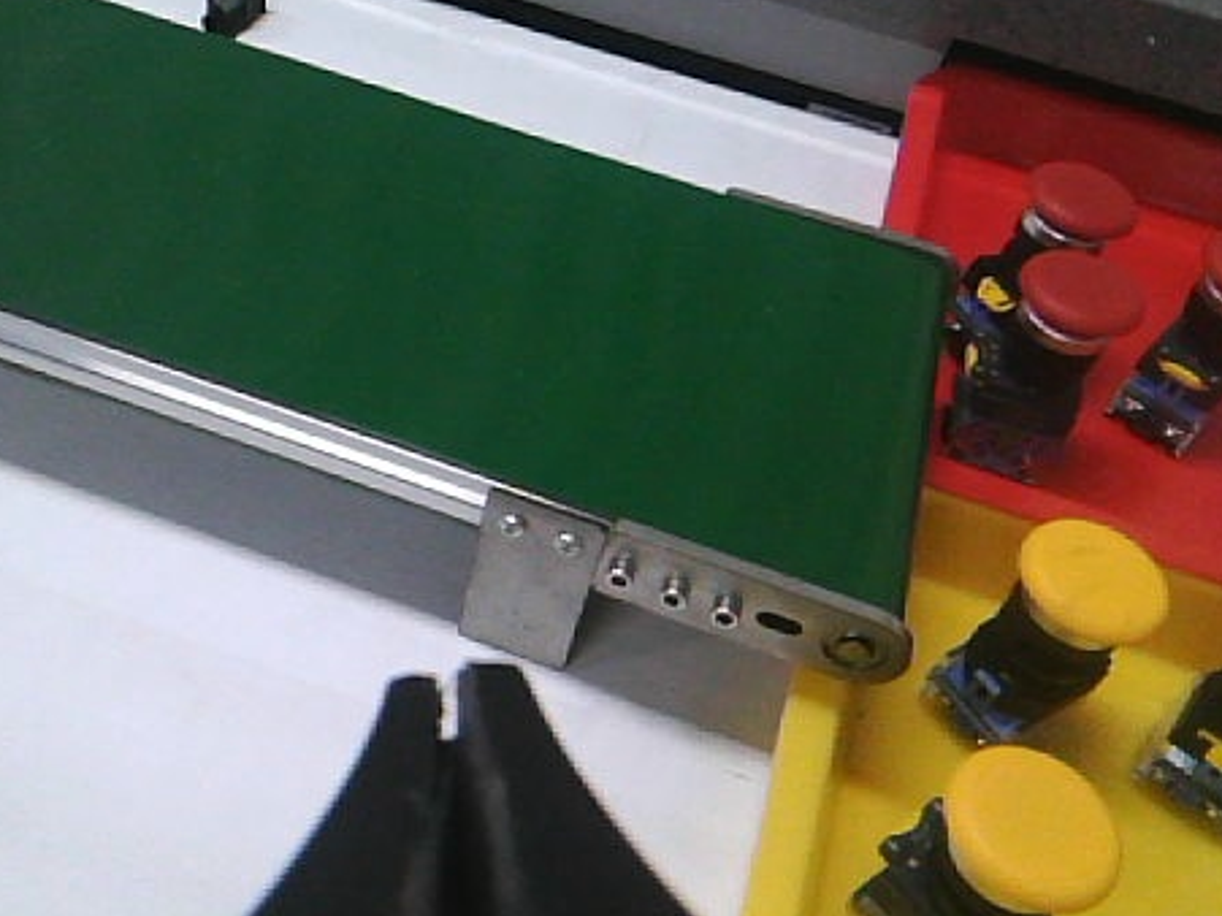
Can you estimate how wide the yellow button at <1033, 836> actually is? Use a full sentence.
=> Width-wise, the yellow button at <1033, 836> comes in at 35 millimeters.
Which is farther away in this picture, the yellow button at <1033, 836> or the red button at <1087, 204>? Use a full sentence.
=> Ranking the yellow button at <1033, 836> and the red button at <1087, 204> by depth, the farther comes out as the red button.
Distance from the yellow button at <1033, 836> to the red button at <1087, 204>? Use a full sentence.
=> The 3D distance between the red button at <1087, 204> and the yellow button at <1033, 836> comes to 240 millimeters.
